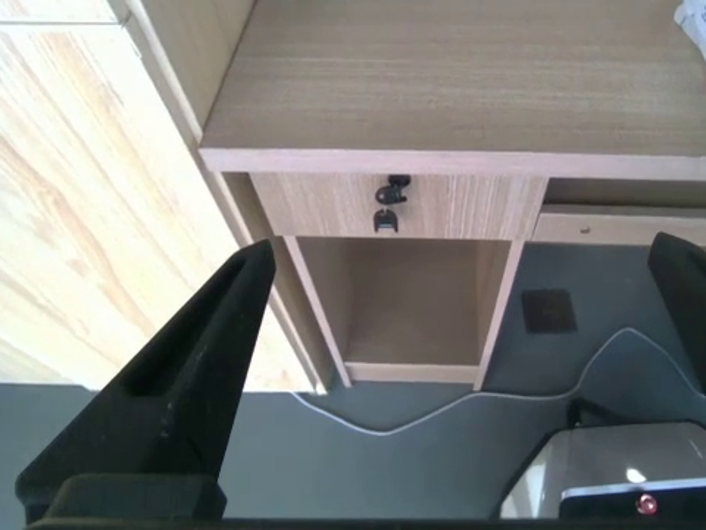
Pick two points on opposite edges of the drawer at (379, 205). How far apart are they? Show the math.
True span ≈ 29.9 cm
Opposite edges: (262, 204), (538, 208)
Span in pixels = √((538 − 262)² + (208 − 204)²) = 276 px
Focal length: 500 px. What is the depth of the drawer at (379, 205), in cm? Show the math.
Depth = focal length × true span ÷ span in pixels = 500 × 29.9 ÷ 276 = 54.2 cm
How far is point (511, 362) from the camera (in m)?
1.131
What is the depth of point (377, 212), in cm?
51.2
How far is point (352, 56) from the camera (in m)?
0.526
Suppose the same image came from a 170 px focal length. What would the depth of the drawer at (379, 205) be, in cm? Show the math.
Depth = focal length × true span ÷ span in pixels = 170 × 29.9 ÷ 276 = 18.4 cm
